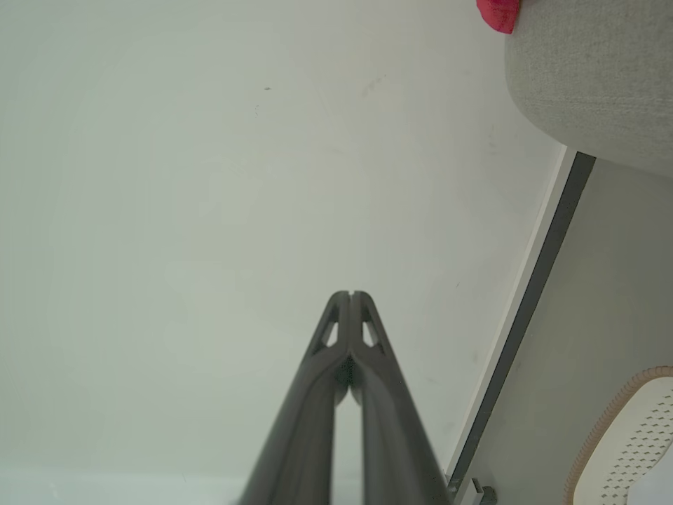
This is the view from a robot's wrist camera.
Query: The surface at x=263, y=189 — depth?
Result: around 0.634 m
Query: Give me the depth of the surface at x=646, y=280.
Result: around 0.493 m
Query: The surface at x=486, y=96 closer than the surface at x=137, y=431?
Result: yes
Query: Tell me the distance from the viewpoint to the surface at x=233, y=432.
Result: around 0.897 m
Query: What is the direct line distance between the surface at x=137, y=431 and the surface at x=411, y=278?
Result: around 0.817 m
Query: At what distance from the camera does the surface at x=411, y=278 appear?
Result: around 0.717 m
